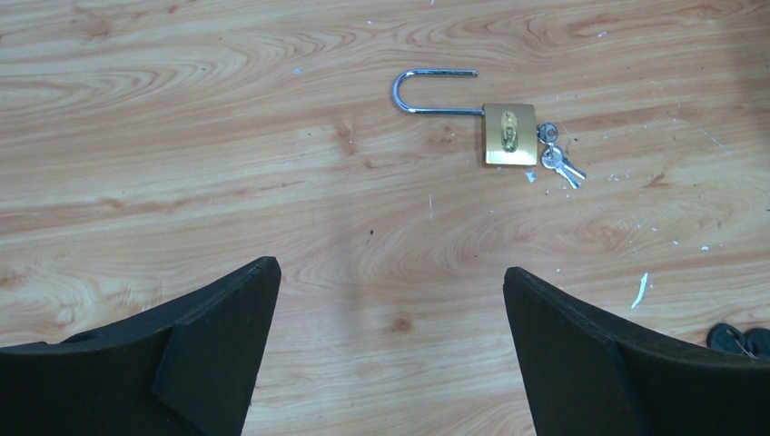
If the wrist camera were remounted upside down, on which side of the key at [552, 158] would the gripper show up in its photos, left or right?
right

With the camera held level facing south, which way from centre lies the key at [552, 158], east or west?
west

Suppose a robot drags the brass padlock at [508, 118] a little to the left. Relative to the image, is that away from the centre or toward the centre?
toward the centre

